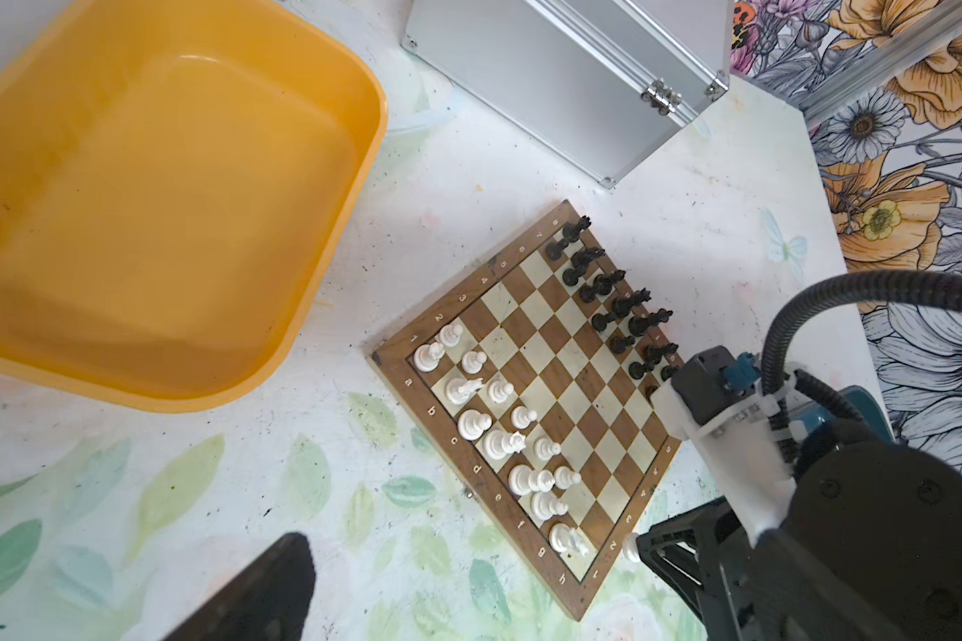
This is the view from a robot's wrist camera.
For the silver case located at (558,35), what's the left/right correction for the gripper?

Right by 2.4cm

Before grasping the yellow tray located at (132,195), what lateral and vertical alignment move is needed?

Left by 24.7cm, then up by 1.7cm

Distance from the jaw tips to the yellow tray along the approach axis?

~22.1cm

Figure out if the end effector must move up or down in its own image frame to point at the silver case.

Up

i need the depth for the board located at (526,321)

~38.4cm

Report the distance the silver case lies ahead of the fingertips along the gripper's heading.

~36.5cm

